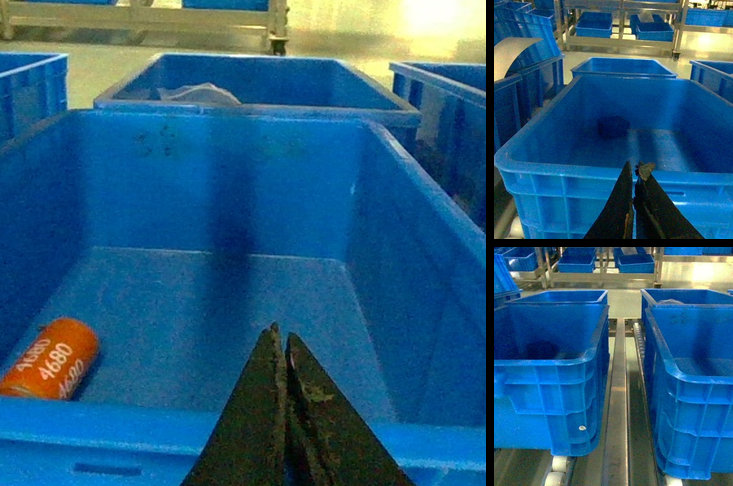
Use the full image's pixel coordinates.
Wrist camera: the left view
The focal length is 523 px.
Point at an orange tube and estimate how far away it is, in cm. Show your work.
Location: (47, 359)
Opposite edges: (27, 348), (75, 389)
Span in the image = √((75 − 27)² + (389 − 348)²) = 63 px
Actual span ≈ 4.3 cm
Depth = focal length × actual span ÷ span in the image = 523 × 4.3 ÷ 63 = 35.7 cm
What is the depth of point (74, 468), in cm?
15.2
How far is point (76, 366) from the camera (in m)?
0.366
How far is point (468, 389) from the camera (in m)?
0.248
